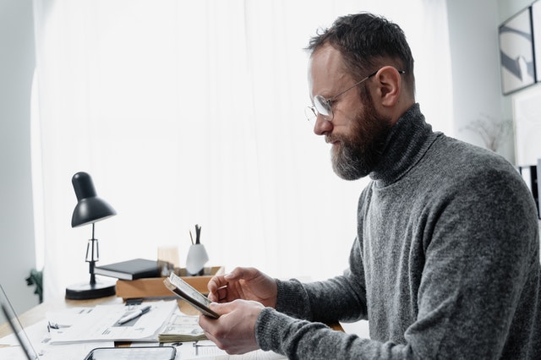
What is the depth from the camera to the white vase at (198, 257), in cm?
160.1
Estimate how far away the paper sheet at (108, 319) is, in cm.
119.6
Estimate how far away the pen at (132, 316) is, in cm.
125.1
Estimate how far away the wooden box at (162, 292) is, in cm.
149.4
